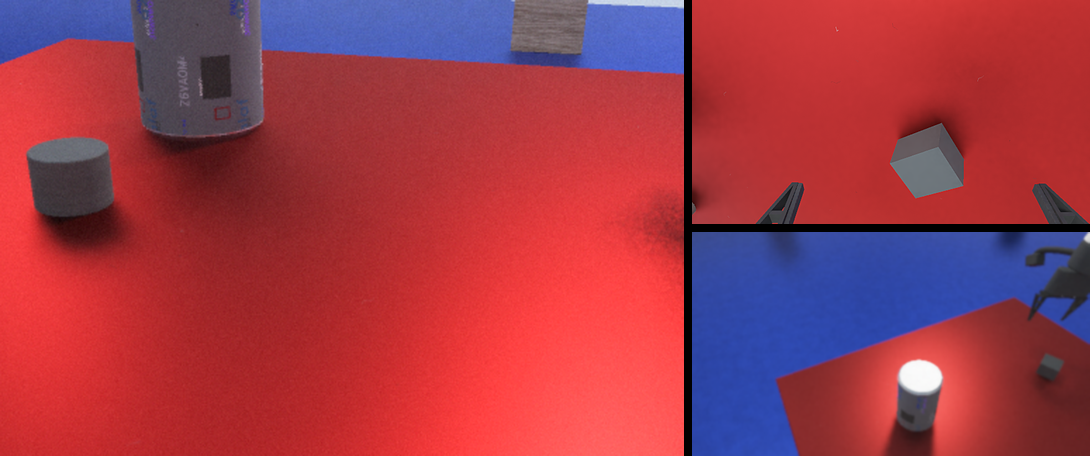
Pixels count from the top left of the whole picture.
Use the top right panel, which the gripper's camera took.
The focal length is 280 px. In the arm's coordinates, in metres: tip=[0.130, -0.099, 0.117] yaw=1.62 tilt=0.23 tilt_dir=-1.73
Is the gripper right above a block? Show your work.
Block: at (928, 162)
Spot straight below the gripper: (938, 83)
Error right in the image ≈ 0.000 m
Error up in the image ≈ -0.047 m
Image right, in the arm's axes = (cos(yaw), sin(yaw)) = (cos(1.62), sin(1.62)) = (-0.049, 0.999)
Image up, in the arm's axes = (-sin(yaw), cos(yaw)) = (-0.999, -0.049)
Move = error right × image right + error up × image up = 0.000 × (-0.049, 0.999) + (-0.047) × (-0.999, -0.049) = (0.047, 0.002) m
New position = tip + move = (0.130, -0.099) + (0.047, 0.002) = (0.177, -0.097) m
Distance to move = √(0.047² + 0.002²) = 0.047 m
Lined up (within 0.02 m)? 0.047 ≥ 0.02, so no
